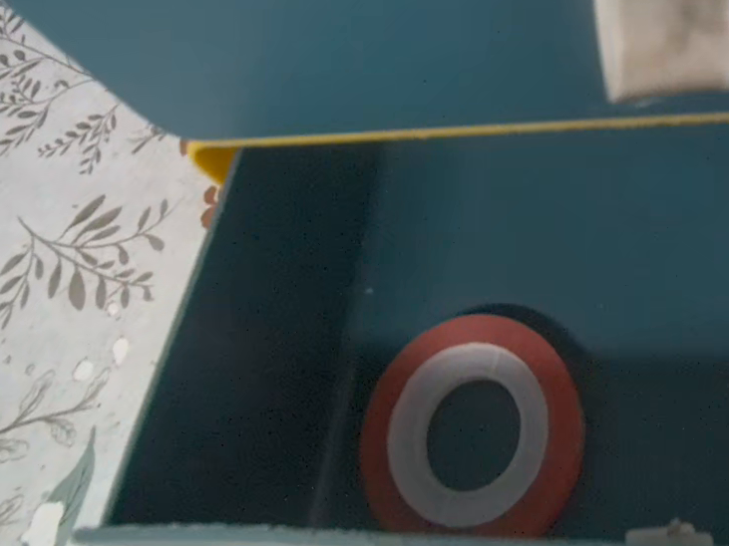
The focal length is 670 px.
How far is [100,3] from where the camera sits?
0.110 metres

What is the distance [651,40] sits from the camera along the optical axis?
0.196 ft

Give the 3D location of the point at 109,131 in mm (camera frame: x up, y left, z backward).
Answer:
(49, 87, -286)

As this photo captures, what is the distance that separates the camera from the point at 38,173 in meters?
0.290

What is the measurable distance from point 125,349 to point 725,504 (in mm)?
183

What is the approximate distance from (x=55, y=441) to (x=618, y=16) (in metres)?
0.216

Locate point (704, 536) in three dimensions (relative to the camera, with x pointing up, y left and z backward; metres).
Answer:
(-0.051, -0.068, -0.125)

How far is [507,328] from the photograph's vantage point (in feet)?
0.560

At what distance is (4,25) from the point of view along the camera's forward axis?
0.341 m

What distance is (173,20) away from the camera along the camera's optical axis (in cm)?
10.9

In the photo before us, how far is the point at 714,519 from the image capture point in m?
0.138

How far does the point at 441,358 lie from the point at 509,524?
4.2 centimetres

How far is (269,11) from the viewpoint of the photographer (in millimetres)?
101

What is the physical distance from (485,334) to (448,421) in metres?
0.023

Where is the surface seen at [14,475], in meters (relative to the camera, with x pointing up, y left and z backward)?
(-0.054, 0.094, -0.236)

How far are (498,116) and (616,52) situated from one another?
0.046 meters

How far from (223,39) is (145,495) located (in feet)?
0.276

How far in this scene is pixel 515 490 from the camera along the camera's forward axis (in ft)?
0.516
